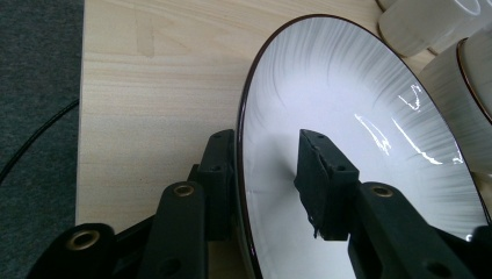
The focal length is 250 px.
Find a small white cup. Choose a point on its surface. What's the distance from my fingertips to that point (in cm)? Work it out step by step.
Where the fingertips would meet: pixel (266, 156), depth ~ 11.4 cm
Small white cup: pixel (441, 77), depth ~ 19.4 cm
Forward = object depth - fingertip depth = 19.4 - 11.4 = 8.0 cm
Right of the fingertips ~ 14.3 cm
Down from the fingertips ~ -5.6 cm
Straight-line distance = sqrt(forward**2 + right**2 + down**2) = sqrt(8.0**2 + 14.3**2 + (-5.6)**2) = 17.3 cm
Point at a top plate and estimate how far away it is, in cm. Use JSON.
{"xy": [332, 85], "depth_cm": 17.5}
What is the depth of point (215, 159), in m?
0.084
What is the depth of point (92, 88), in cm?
13.0
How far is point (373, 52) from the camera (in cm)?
17.1
